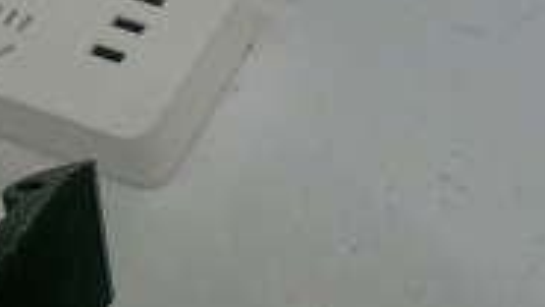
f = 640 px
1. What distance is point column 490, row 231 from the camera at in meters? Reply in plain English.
Looks like 0.213 m.
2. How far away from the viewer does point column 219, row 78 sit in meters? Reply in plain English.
0.242 m, roughly.
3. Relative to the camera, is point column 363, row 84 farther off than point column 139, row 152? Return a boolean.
True
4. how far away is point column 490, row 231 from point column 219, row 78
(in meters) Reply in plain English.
The distance is about 0.111 m.
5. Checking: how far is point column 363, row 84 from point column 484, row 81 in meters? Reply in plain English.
~0.047 m
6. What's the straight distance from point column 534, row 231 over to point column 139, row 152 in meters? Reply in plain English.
Around 0.134 m, point to point.
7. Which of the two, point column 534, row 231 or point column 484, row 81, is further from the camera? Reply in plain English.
point column 484, row 81
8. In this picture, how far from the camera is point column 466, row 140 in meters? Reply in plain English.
I'd say 0.234 m.
